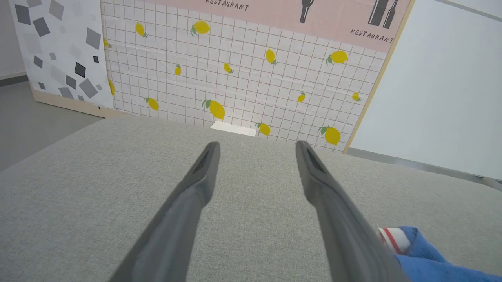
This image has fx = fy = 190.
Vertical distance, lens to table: 0.21 m
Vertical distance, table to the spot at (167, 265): 0.15 m
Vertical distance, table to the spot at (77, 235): 0.00 m
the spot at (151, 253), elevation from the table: 0.15 m
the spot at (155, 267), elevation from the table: 0.15 m
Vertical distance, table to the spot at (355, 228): 0.16 m
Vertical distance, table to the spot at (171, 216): 0.15 m
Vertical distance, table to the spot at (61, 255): 0.00 m
